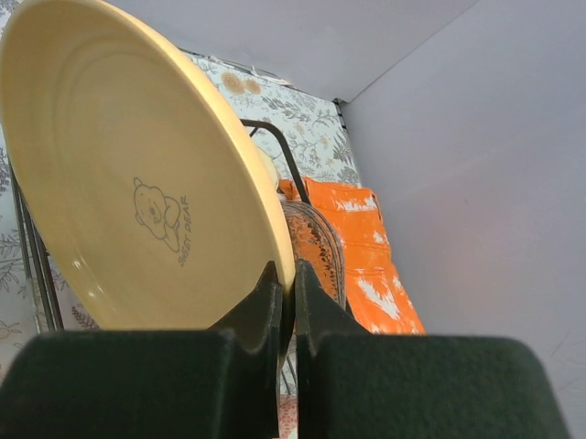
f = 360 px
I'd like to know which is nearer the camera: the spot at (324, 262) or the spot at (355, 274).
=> the spot at (324, 262)
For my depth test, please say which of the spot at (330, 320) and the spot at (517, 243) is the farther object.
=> the spot at (517, 243)
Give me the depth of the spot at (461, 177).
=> about 0.600 meters
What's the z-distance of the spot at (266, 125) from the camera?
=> about 0.389 meters
